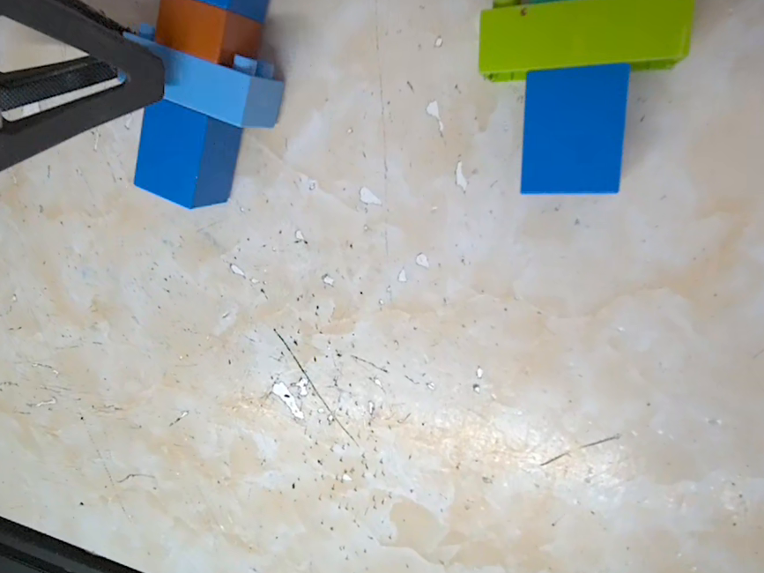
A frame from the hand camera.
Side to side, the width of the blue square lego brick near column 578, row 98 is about 32 mm.
